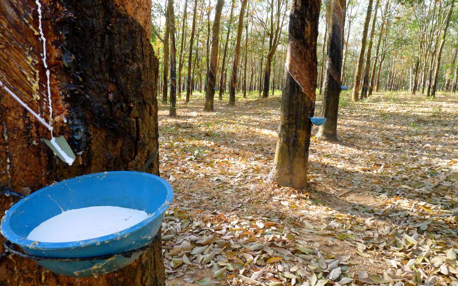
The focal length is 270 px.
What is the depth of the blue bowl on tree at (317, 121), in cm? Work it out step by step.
Edge pixels: (310, 119), (326, 120)
Actual size ≈ 21.8 cm
Size in the image = √((326 − 310)² + (120 − 119)²) = 16 px
Distance from the camera = focal length × actual size / size in the image = 270 × 21.8 / 16 = 367.9 cm
